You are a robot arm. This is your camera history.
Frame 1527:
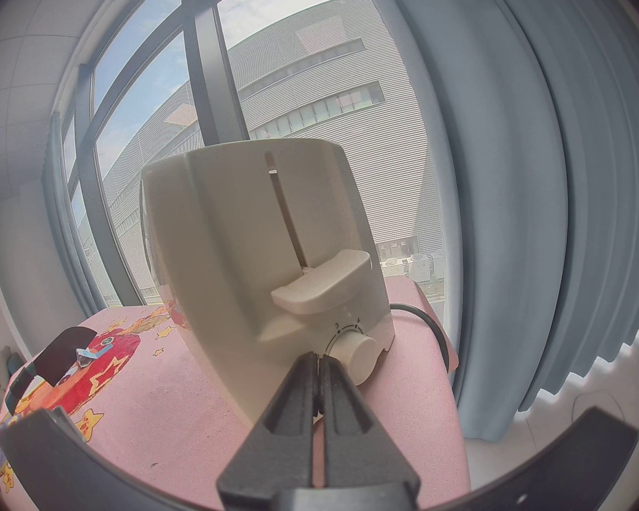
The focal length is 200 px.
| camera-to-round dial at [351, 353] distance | 8.9 centimetres |
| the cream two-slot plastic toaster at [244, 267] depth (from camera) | 7.7 centimetres |
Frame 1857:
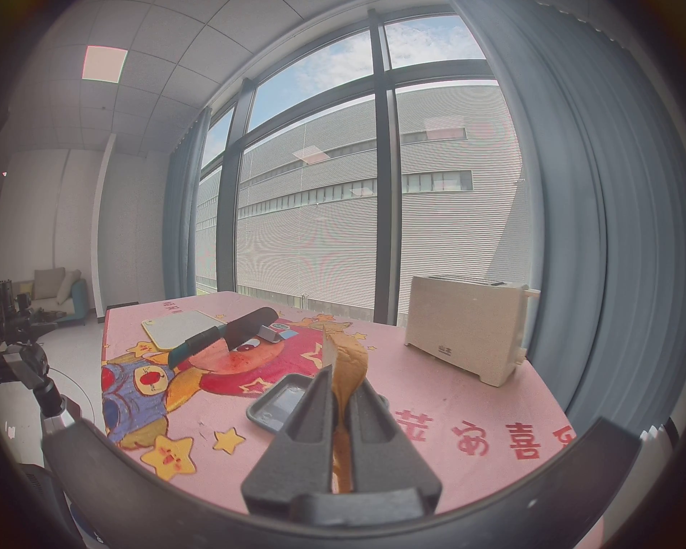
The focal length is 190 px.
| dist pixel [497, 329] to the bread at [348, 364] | 27.4 centimetres |
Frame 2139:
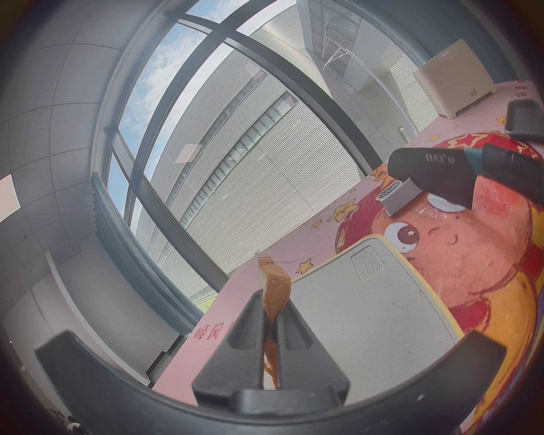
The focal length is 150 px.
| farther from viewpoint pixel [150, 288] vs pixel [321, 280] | Pixel [150, 288] |
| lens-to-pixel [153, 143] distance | 91.7 centimetres |
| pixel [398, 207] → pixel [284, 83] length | 72.7 centimetres |
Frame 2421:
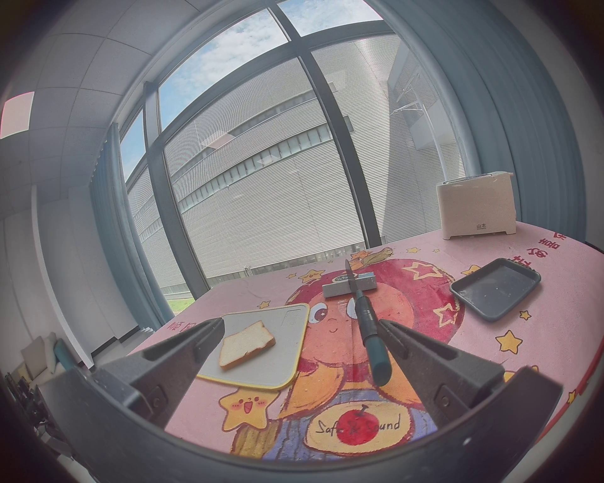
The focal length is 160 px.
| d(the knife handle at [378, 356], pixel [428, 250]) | 35.7 centimetres |
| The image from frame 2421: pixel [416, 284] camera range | 26.1 centimetres |
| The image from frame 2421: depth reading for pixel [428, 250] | 35.4 centimetres |
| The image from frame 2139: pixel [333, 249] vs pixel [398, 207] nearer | Pixel [398, 207] |
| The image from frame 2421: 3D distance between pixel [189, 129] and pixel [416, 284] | 154.2 centimetres |
